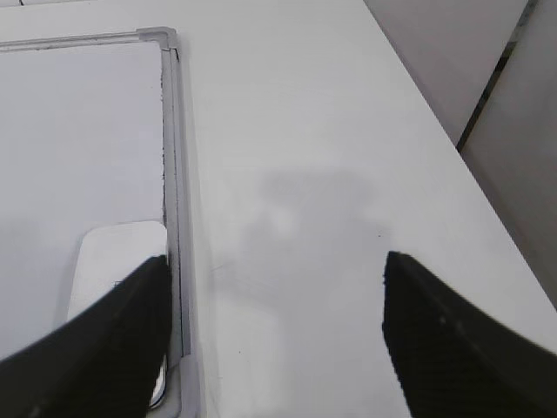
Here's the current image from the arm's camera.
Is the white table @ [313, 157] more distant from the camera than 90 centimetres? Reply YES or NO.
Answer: NO
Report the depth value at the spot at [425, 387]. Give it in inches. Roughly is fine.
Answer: Roughly 4 inches from the viewpoint.
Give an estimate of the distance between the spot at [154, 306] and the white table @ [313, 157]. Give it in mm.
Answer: ~329 millimetres
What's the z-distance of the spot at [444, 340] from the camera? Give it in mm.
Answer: Roughly 84 millimetres.
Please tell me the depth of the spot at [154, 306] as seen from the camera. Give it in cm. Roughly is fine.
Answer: That's 10 centimetres.
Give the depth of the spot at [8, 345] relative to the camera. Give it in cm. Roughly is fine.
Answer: 30 centimetres.
